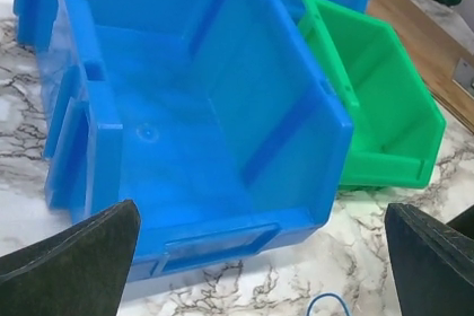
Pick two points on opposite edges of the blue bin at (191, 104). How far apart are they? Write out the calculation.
Real size: about 17.5 cm
Edge pixels: (42, 90), (302, 41)
Apparent size = sqrt((302 - 42)^2 + (90 - 41)^2) = 265 px
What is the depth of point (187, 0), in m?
0.373
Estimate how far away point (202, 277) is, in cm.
28.4
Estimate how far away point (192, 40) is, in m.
0.393
